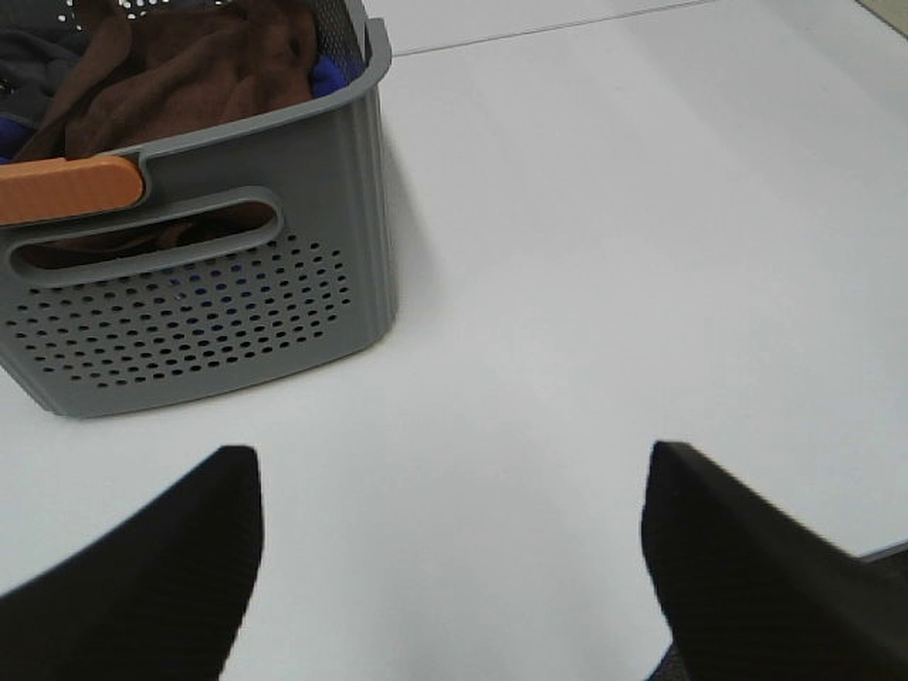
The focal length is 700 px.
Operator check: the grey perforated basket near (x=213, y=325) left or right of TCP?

left

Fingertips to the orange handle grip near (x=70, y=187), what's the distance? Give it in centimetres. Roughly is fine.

25

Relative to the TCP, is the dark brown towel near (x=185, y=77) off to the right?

Nope.

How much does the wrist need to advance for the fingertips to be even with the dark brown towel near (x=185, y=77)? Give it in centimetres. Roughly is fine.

41

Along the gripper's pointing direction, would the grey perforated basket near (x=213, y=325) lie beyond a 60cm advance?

Nope.

